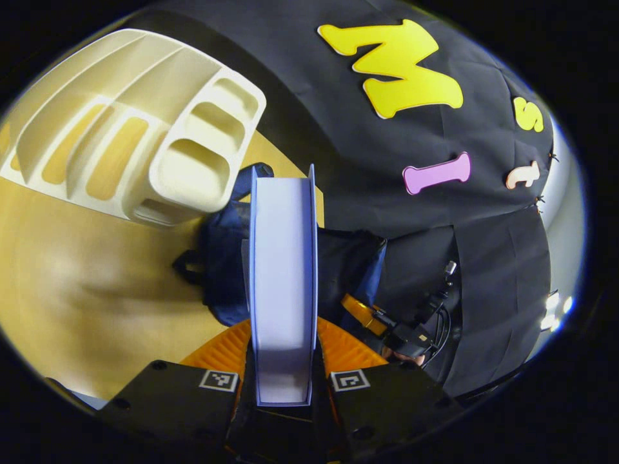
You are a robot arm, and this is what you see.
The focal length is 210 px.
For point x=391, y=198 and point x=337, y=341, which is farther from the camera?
point x=391, y=198
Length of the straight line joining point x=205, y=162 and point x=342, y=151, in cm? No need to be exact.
47
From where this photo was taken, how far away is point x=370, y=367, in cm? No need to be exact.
7
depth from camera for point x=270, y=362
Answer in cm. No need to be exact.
10
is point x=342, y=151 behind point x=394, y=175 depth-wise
no
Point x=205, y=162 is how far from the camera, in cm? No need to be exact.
19
